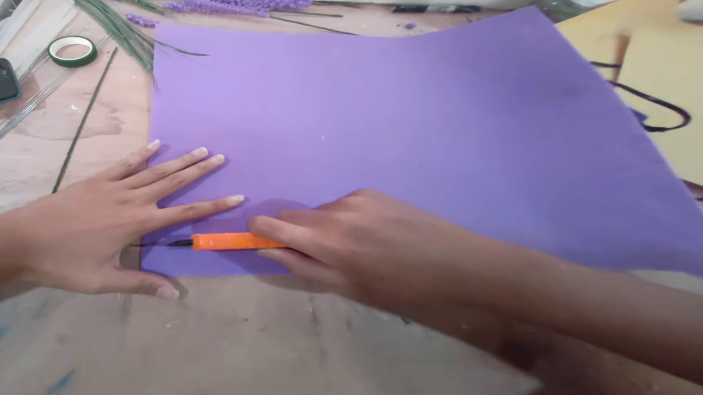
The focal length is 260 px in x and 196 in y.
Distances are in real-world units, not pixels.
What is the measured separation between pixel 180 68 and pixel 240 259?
264 millimetres

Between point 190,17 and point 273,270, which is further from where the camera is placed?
point 190,17

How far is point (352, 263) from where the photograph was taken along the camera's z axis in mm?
193

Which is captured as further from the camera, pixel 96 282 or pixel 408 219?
pixel 408 219

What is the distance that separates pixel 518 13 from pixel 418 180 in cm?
30.5

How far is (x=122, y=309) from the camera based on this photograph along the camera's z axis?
0.17m

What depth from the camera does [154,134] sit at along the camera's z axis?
0.21m

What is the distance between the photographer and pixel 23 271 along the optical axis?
0.10 metres

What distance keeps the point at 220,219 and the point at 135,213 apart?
7.7cm

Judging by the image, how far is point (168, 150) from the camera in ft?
0.69

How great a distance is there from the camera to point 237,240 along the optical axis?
0.643 ft

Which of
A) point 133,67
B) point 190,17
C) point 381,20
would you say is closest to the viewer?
point 133,67

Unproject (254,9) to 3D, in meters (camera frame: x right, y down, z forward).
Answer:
(-0.092, -0.323, 0.302)

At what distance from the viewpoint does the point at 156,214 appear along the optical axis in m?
0.17

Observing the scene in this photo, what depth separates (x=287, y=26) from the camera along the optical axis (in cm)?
32.9

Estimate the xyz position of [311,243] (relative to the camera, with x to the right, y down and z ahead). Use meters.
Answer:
(-0.022, 0.038, 0.189)

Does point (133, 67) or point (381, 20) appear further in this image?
point (381, 20)

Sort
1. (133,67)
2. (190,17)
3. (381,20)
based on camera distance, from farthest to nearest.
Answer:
(381,20)
(190,17)
(133,67)

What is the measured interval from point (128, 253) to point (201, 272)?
63 mm

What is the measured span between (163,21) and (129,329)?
43.5 cm

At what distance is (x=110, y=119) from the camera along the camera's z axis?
0.18m

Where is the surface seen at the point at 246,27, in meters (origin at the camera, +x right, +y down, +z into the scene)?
(-0.100, -0.285, 0.295)

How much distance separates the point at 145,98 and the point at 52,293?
25.0 cm
